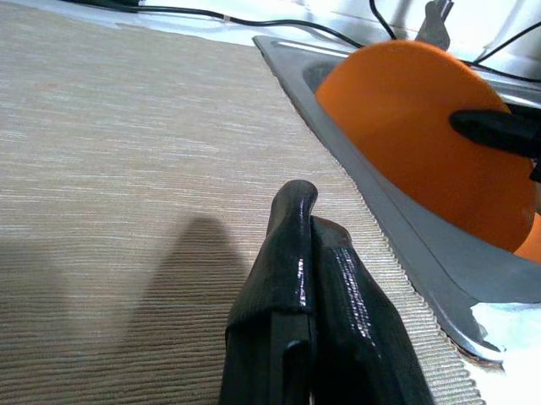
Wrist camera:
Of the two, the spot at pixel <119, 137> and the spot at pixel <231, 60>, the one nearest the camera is the spot at pixel <119, 137>.
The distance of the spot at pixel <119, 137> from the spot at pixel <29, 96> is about 62 mm.
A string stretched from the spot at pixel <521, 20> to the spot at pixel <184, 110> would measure 646 mm.
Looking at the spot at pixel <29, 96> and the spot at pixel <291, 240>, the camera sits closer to the spot at pixel <291, 240>.
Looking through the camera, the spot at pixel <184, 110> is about 213 mm away.
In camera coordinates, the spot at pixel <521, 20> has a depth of 569 mm.
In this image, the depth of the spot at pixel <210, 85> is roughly 258 mm.
